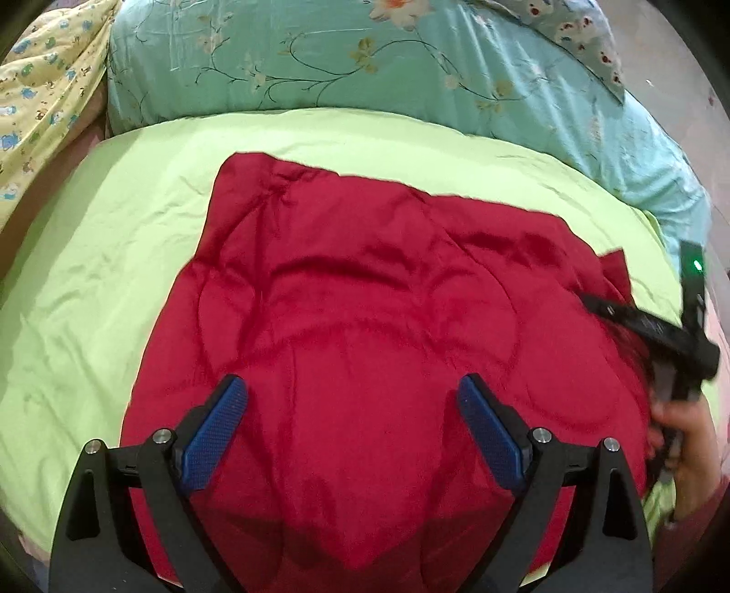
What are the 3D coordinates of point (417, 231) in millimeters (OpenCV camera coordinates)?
(37, -39, 156)

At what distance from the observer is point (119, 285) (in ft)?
0.705

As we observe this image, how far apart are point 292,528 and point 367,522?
0.097ft

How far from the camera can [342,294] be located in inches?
5.55

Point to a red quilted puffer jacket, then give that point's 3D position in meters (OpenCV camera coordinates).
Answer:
(374,319), at (0.010, 0.010, 0.134)

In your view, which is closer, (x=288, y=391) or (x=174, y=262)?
(x=288, y=391)

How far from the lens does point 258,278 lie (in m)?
0.144

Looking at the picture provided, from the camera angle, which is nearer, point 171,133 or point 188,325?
point 188,325

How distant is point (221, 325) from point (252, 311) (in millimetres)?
17

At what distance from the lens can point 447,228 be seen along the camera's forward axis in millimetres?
165

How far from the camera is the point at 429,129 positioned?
41.4cm

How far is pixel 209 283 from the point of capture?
14.1cm

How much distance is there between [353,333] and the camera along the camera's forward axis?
0.129 metres

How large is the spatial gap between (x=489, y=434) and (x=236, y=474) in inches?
3.82

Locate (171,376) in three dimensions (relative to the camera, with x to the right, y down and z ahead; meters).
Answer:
(-0.085, 0.036, 0.110)

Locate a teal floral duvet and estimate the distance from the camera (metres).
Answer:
(365, 59), 0.329 metres

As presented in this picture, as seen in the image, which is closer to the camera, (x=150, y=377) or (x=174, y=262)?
(x=150, y=377)

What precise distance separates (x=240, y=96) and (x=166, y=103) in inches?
6.04

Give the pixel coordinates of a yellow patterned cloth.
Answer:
[42,91]

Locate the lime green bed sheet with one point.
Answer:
(91, 255)

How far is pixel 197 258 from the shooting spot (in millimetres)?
149
